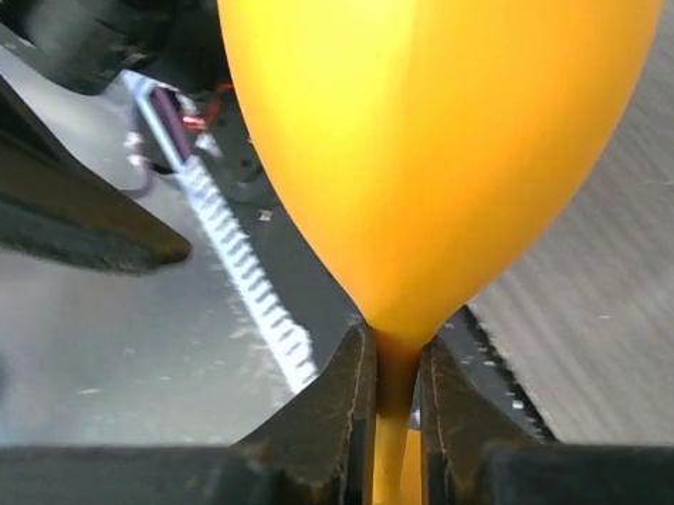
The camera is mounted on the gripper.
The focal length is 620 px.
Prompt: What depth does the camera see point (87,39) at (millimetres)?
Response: 365 mm or so.

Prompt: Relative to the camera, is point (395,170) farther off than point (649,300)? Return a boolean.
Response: false

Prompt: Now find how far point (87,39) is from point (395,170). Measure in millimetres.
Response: Best guess: 326 mm.

